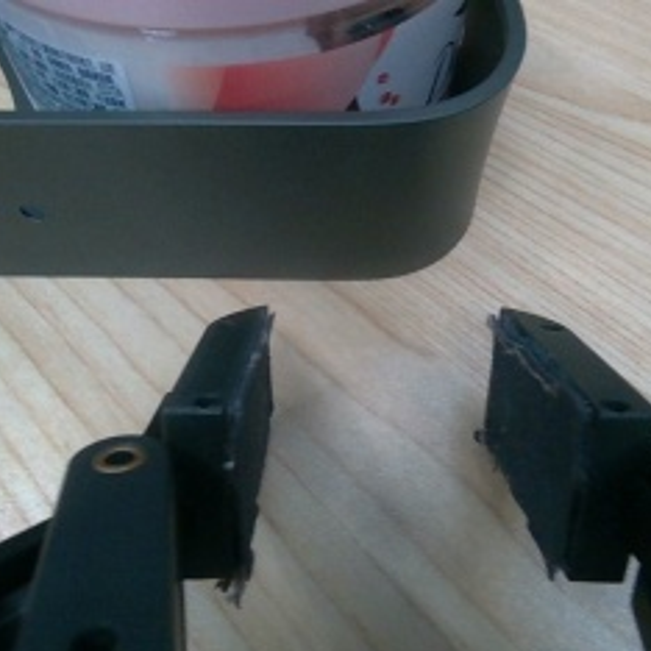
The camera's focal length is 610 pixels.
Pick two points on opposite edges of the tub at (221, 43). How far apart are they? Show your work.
Physical size ~ 7.6 cm
Edges: (9, 55), (452, 55)
Size in pixels = 452 - 9 = 443 px
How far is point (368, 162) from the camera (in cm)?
9.9
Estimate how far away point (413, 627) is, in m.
0.093
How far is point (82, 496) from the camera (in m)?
0.061
